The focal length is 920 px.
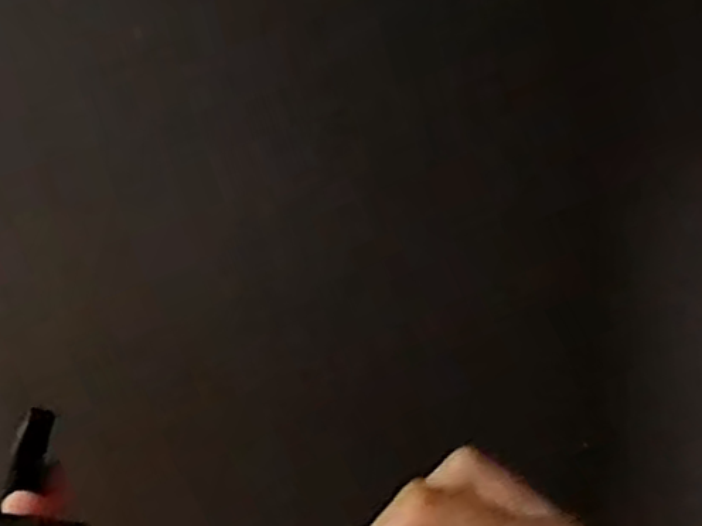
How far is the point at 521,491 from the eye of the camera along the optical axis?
27.9cm

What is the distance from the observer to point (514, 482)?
28.0 centimetres

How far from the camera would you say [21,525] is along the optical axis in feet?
0.869

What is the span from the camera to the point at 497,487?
0.278 meters
